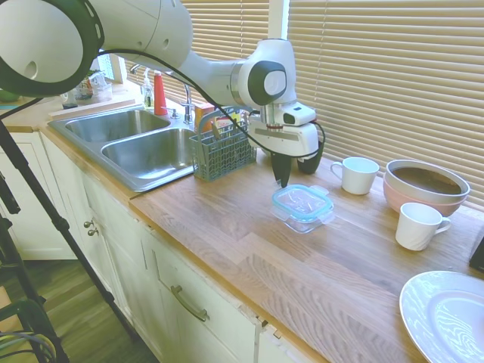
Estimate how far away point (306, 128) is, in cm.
63.5
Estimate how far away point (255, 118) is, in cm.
74.6
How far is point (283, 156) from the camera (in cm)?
72.4
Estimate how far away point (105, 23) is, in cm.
33.8
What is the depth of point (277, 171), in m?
0.760
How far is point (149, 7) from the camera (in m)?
0.358
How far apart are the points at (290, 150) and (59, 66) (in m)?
0.505
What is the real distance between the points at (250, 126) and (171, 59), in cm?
36.9
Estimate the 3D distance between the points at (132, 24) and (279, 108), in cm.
36.3
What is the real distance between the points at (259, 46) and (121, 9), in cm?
32.2
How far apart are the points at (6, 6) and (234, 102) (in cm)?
41.6
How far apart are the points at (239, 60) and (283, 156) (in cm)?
24.9
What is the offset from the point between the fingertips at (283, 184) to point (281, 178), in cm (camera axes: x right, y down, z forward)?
-0.8, -1.4, -1.8
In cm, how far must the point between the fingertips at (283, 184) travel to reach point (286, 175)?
3.0
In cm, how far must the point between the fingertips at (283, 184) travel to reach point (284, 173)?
4.2
